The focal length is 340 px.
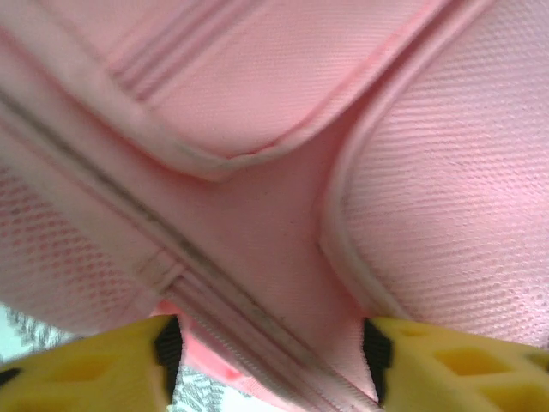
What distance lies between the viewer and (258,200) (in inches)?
3.77

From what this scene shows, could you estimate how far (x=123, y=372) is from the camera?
0.209 ft

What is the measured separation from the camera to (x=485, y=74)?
0.309 feet

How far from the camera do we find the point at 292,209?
98 mm

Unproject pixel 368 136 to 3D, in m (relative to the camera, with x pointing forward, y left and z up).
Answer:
(0.093, -0.025, 0.020)

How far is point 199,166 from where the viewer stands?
0.086 meters

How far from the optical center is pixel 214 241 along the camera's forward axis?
9.5 centimetres

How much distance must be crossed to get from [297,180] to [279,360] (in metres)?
0.055

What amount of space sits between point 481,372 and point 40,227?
0.355 feet

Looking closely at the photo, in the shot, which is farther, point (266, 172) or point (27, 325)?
point (27, 325)

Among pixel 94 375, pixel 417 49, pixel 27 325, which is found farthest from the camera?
pixel 27 325

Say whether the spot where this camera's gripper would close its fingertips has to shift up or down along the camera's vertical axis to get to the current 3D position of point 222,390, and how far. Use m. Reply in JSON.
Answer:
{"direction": "down", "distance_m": 0.059}

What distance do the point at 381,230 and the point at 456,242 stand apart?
24 mm

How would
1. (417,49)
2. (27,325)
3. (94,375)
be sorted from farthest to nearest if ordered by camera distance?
(27,325), (417,49), (94,375)

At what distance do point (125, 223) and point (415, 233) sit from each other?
0.081 m

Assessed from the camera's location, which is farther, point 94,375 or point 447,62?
point 447,62

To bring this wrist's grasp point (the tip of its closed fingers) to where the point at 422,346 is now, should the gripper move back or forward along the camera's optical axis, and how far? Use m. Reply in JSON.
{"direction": "back", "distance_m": 0.021}

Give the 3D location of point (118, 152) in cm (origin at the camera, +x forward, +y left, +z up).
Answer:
(8.5, 4.1, 1.4)

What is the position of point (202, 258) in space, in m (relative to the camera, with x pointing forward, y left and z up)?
(0.095, 0.021, -0.015)

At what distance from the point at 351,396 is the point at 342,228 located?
0.058m

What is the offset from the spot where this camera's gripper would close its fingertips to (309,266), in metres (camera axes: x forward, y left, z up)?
(0.009, -0.008, 0.016)

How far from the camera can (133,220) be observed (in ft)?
0.292

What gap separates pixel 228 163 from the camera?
87 mm

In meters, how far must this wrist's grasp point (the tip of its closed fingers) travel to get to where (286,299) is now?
0.010

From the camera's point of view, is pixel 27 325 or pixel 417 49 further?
pixel 27 325

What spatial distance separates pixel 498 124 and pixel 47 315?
0.139 metres

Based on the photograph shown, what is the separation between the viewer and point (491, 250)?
10.2cm
